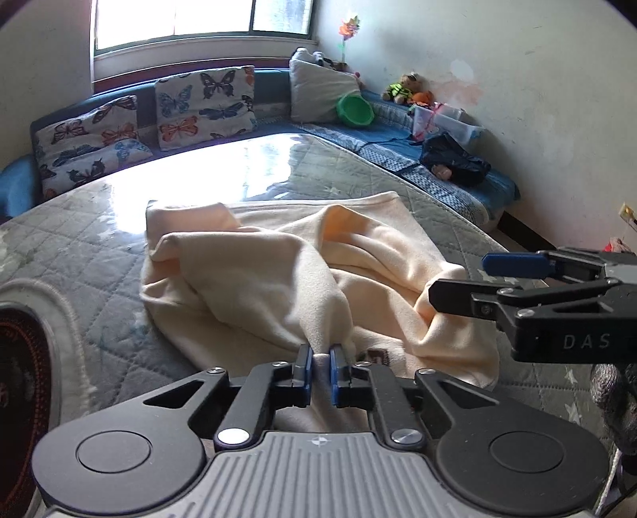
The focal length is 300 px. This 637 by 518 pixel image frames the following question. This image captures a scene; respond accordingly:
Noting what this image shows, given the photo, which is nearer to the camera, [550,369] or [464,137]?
[550,369]

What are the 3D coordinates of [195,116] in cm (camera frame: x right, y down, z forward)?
(-68.6, -89.7, 134.6)

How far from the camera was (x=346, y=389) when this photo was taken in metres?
0.10

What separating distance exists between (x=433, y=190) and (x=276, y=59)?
1862mm

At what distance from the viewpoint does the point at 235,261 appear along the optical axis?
0.651 ft

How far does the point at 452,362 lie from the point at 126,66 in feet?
8.22

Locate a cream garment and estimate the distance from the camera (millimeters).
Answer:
(278,271), 204 millimeters

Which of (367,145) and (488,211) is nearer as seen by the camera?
(488,211)

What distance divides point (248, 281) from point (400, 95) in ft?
7.05

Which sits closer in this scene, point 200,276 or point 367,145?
point 200,276

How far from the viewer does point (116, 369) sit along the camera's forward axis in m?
0.16

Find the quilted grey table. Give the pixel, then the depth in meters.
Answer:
(99, 239), 0.257 meters

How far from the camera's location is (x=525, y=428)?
5.2 cm

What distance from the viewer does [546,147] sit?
4.024ft

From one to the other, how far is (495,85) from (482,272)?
71.23 inches

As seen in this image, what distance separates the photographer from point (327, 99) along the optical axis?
1712mm

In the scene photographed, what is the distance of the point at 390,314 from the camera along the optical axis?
198mm

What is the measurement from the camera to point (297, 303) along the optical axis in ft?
0.61

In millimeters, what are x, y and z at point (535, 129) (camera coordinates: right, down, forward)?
(1267, -884, 1237)
